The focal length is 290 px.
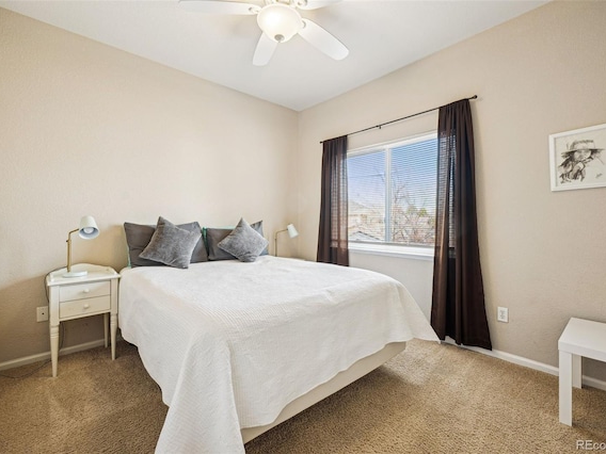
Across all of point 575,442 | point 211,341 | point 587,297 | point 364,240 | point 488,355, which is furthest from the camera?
point 364,240

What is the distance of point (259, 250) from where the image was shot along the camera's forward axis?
3072mm

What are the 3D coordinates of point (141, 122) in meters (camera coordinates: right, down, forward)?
(-1.59, -1.03, 2.82)

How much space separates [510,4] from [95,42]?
3437mm

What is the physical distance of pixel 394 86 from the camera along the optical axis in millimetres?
3059

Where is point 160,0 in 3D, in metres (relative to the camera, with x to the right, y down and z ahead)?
(-1.04, -1.66, 2.10)

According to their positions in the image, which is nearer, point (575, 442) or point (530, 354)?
point (575, 442)

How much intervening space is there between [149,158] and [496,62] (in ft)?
10.6

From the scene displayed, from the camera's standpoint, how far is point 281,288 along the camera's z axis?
1764 millimetres

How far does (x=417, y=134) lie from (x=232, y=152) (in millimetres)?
2126

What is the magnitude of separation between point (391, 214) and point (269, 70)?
6.73ft

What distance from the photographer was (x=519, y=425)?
1.56m

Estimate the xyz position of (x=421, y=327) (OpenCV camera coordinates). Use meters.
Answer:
(0.85, 0.72, 2.04)

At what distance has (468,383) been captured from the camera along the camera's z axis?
77.8 inches

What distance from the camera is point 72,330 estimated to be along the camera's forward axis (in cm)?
243

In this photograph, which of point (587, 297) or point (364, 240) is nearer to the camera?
point (587, 297)

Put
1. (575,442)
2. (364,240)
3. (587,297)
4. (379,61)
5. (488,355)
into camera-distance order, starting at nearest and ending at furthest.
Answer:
(575,442) < (587,297) < (488,355) < (379,61) < (364,240)

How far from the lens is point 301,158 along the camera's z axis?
417cm

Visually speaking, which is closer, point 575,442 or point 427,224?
point 575,442

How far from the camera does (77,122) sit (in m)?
2.48

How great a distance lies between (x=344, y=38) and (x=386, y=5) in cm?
48

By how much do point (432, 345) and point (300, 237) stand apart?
2195 mm

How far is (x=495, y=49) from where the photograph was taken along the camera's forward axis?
236 centimetres
